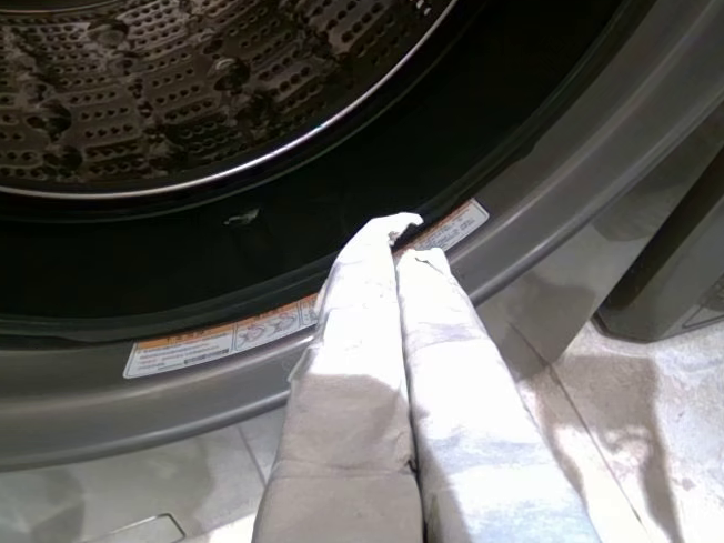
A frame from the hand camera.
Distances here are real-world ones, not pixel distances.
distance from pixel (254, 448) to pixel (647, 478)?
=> Approximately 43.7 centimetres.
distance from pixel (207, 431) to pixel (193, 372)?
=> Approximately 4.1 centimetres.
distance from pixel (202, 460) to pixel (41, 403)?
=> Approximately 14.3 centimetres.
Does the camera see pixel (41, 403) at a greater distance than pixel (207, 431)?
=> No.
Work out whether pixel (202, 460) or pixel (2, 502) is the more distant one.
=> Pixel (202, 460).
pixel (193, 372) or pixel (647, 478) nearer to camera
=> Pixel (193, 372).
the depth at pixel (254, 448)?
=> Approximately 50.1 centimetres.
